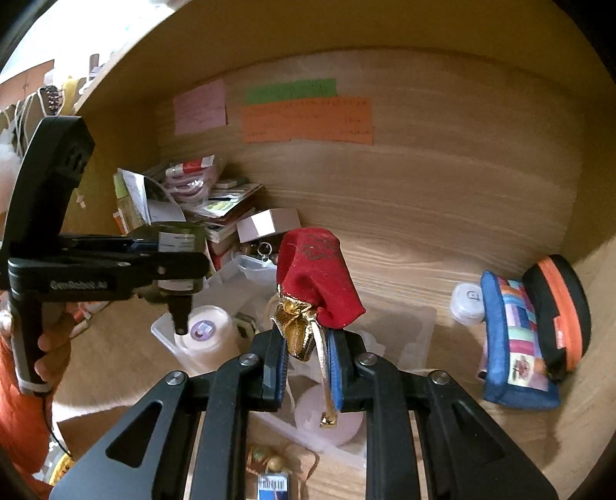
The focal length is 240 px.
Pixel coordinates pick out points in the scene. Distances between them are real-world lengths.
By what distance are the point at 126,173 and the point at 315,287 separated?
1.191 feet

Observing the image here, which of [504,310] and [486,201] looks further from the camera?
[486,201]

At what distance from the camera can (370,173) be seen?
29.5cm

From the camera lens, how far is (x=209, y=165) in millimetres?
337

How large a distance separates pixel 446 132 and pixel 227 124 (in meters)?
0.33

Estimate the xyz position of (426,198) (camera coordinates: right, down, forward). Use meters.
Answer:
(0.160, -0.075, 0.277)

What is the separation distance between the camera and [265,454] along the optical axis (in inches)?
6.37

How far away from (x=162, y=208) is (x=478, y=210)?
457 mm

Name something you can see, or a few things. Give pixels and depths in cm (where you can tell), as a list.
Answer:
- red drawstring pouch [315,276]: 10.2 cm
- small white pot [468,302]: 27.1 cm
- white roll [204,334]: 21.8 cm
- bin [419,342]
- blue pencil case [516,338]
- orange-black pouch [558,307]

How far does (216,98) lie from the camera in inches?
12.63

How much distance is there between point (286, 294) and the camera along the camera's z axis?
0.335 ft

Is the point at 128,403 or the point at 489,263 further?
the point at 489,263

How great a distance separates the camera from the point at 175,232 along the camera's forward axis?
0.528ft

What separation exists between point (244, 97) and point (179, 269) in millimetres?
299

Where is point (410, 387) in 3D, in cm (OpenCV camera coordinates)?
(3.6, 4.4, 6.5)

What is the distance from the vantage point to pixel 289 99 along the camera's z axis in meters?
0.28

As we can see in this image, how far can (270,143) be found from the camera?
1.089 feet

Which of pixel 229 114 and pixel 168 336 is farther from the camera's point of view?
pixel 229 114
